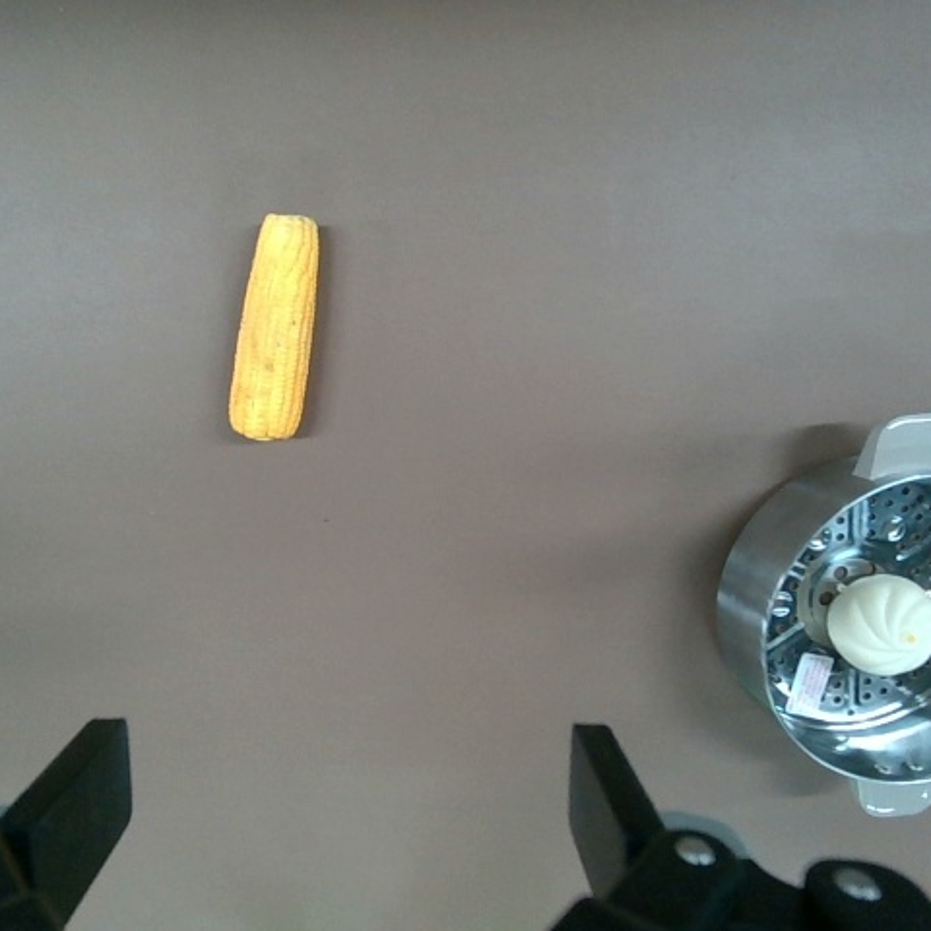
- Is the gripper going to be short of the corn even after moving 50 cm in the direction it points?
- no
- Is the corn on the gripper's right or left side? Reply in plain English.
- My answer: left.
- wrist camera vertical offset from the tool axis to the corn
Reply in plain English.
- Target offset 12.6 cm up.
